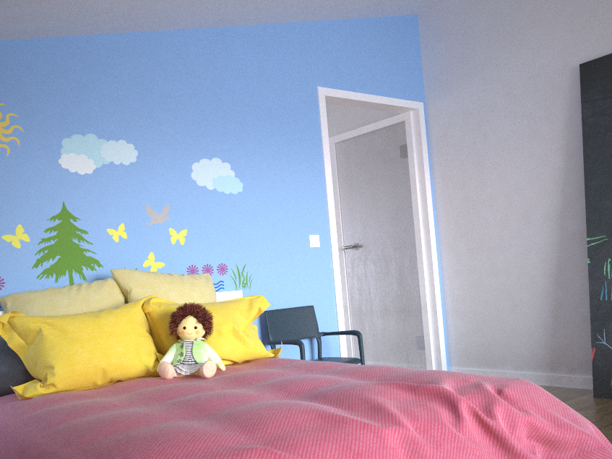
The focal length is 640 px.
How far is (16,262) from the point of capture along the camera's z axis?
3.11m

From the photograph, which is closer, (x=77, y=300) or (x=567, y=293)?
(x=77, y=300)

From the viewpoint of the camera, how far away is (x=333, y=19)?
4.54 m

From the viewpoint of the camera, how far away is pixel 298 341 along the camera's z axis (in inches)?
139

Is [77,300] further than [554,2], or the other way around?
[554,2]

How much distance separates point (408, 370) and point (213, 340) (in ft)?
3.13

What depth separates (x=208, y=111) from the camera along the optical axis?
3851mm

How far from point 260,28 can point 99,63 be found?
3.67 ft

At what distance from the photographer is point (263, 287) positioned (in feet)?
12.9

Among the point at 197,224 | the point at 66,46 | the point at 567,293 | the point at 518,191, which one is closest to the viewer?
the point at 66,46

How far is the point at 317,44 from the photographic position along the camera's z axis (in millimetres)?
4424

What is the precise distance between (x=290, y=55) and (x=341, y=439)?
3172 millimetres

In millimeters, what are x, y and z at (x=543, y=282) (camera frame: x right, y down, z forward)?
(1577, 354, 4200)

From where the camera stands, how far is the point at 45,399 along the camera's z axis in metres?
2.36

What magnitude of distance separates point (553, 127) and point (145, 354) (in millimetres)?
2940

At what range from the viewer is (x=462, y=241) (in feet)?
15.6

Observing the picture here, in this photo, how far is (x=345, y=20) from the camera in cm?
460

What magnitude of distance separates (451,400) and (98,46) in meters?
2.69

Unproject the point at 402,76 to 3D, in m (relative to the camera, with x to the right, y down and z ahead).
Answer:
(0.73, -1.15, 4.90)

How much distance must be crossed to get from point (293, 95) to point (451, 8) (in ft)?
4.87

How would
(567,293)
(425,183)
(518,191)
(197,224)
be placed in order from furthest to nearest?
1. (425,183)
2. (518,191)
3. (567,293)
4. (197,224)

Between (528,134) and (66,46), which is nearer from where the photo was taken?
(66,46)

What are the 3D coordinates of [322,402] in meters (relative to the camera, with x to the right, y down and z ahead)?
(0.05, 0.52, 1.90)
